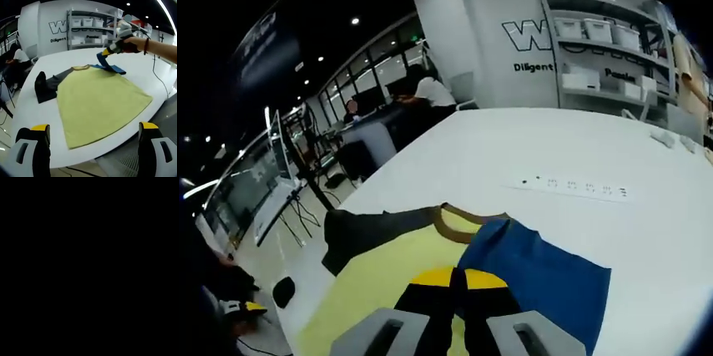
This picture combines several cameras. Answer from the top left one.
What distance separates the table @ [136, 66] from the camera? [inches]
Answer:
22.2 inches
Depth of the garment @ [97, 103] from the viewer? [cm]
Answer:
26.4 centimeters
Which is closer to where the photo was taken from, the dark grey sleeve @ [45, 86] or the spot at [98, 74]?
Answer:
the dark grey sleeve @ [45, 86]
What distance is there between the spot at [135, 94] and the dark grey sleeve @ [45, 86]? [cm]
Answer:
38.4 centimeters
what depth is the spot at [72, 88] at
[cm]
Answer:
33.0 centimeters
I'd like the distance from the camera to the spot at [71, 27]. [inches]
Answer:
61.5 inches
